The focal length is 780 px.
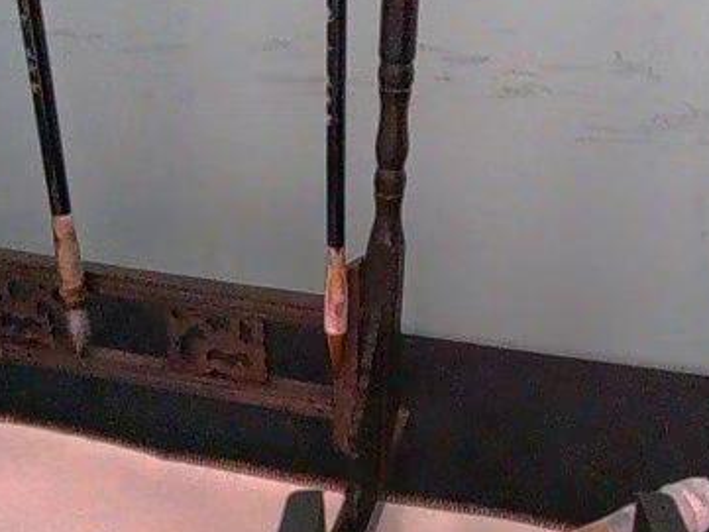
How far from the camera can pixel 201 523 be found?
1.180 feet

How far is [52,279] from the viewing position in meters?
0.36

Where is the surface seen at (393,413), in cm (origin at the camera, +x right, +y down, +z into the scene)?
(1.9, 7.0, 36.7)

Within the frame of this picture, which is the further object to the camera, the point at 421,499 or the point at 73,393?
the point at 73,393

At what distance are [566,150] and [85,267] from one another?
259mm

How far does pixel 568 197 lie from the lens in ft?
1.46

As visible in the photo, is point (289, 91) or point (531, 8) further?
point (289, 91)

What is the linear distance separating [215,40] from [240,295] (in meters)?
0.20

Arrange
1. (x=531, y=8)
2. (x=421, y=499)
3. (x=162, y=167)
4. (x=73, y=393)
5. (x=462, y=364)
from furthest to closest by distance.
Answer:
1. (x=162, y=167)
2. (x=462, y=364)
3. (x=73, y=393)
4. (x=531, y=8)
5. (x=421, y=499)

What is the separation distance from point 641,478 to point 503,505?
0.07m

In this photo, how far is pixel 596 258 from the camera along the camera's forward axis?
1.492ft

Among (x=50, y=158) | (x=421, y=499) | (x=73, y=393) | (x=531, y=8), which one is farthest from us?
(x=73, y=393)

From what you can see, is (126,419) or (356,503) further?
(126,419)

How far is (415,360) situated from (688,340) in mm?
170

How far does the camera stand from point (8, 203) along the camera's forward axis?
56.2 centimetres

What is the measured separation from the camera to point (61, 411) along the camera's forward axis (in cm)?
42.9

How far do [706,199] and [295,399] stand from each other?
25.6 cm

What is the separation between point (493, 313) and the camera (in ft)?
1.61

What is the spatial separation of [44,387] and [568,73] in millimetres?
335

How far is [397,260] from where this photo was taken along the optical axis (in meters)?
0.31

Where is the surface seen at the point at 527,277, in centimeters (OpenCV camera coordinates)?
(10.8, 0.7, 47.3)

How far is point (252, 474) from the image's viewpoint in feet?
1.27

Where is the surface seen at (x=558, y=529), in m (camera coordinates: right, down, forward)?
(0.094, 0.122, 0.347)
